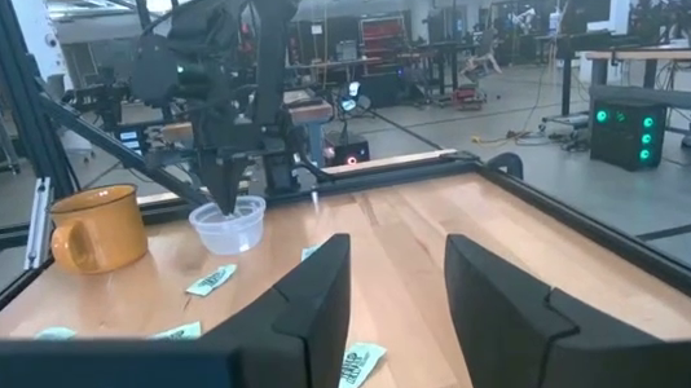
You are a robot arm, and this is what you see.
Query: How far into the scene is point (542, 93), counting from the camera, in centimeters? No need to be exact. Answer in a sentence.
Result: In this image, the depth of point (542, 93) is roughly 481 cm.
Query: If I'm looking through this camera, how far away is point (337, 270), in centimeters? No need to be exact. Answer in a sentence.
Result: The z-distance from the camera to point (337, 270) is 8 cm.
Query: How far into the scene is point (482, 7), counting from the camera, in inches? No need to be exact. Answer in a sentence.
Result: The distance from the camera to point (482, 7) is 188 in.
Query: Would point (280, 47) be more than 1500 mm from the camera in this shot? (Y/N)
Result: N
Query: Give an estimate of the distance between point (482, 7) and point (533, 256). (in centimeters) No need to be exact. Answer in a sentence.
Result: A straight line from point (482, 7) to point (533, 256) would be 504 cm long.
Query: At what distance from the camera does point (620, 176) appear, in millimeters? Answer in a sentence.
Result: The distance from the camera to point (620, 176) is 2972 mm.
